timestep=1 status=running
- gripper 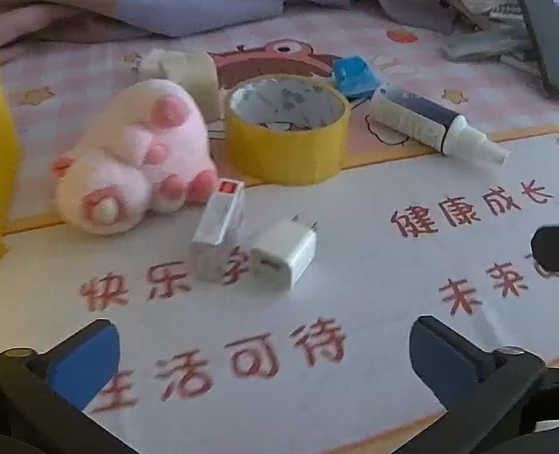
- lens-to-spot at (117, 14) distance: 46.8 centimeters.
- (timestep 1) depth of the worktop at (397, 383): 23.3 centimeters.
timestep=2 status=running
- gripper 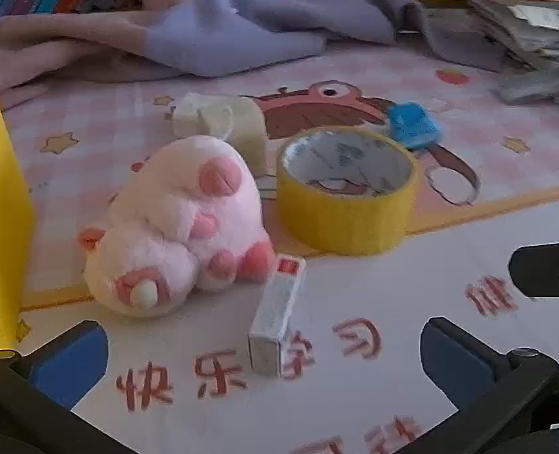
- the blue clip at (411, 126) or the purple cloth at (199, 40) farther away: The purple cloth.
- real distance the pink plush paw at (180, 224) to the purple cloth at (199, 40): 28.5 centimeters.
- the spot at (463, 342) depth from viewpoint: 11.2 centimeters.
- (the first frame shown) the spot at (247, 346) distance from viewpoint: 24.7 centimeters.
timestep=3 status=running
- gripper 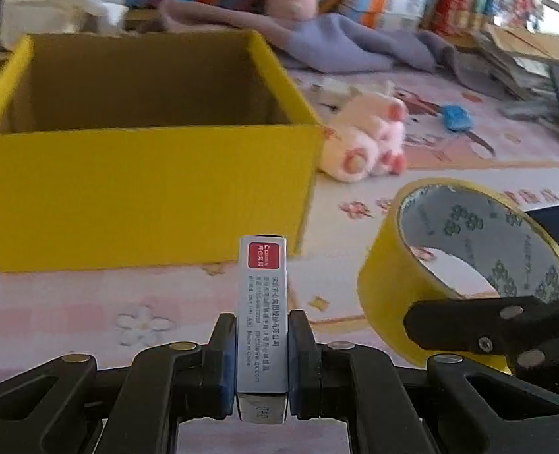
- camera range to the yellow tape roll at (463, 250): 23.5 centimeters.
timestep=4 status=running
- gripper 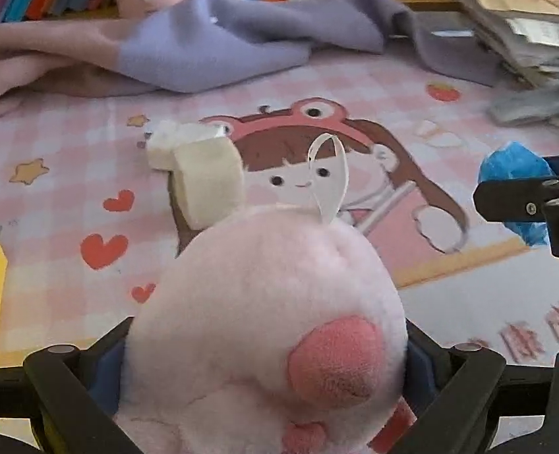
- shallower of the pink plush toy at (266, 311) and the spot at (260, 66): The pink plush toy at (266, 311).
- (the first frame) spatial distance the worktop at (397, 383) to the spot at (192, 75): 26.0 centimeters.
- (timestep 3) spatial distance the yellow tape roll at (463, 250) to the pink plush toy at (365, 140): 24.6 centimeters.
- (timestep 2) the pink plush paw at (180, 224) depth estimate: 23.4 centimeters.
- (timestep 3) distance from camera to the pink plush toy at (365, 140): 46.1 centimeters.
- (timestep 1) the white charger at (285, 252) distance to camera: 25.9 centimeters.
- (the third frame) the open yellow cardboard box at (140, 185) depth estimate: 30.8 centimeters.
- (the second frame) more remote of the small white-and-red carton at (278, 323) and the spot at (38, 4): The spot at (38, 4).
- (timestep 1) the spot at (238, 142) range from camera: 32.9 centimeters.
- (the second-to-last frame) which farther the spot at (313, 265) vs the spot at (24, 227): The spot at (313, 265).
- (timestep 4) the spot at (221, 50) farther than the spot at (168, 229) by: 11.1 centimeters.
